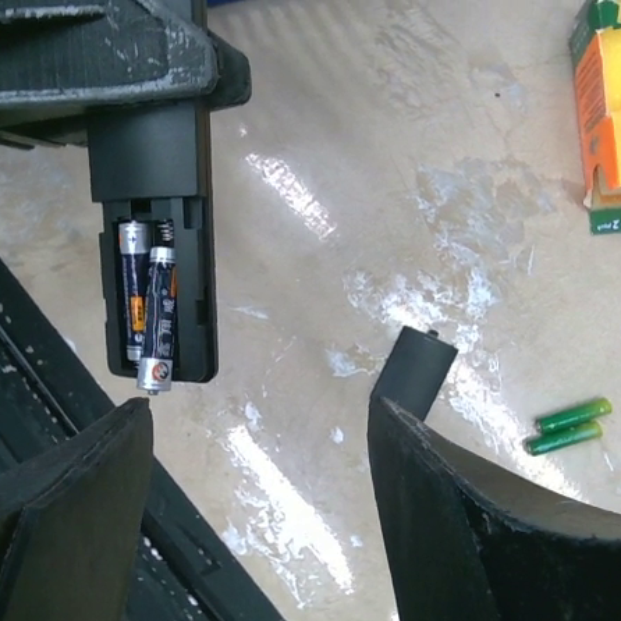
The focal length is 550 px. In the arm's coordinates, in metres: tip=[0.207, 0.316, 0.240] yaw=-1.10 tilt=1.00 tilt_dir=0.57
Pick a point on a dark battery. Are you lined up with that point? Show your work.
Dark battery: at (132, 233)
Where the gripper would land if it went straight down: (313, 407)
Error right in the image ~ -0.038 m
Error up in the image ~ 0.052 m
Image right, in the arm's axes = (cos(yaw), sin(yaw)) = (cos(-1.10), sin(-1.10)) = (0.454, -0.891)
Image up, in the arm's axes = (-sin(yaw), cos(yaw)) = (0.891, 0.454)
Move = error right * image right + error up * image up = -0.038 * (0.454, -0.891) + 0.052 * (0.891, 0.454) = (0.029, 0.057) m
Goal = tip + move = (0.207, 0.316) + (0.029, 0.057) = (0.236, 0.373) m
Length of the move = sqrt(0.029**2 + 0.057**2) = 0.064 m
Lined up (within 0.02 m)? 0.064 >= 0.02, so no
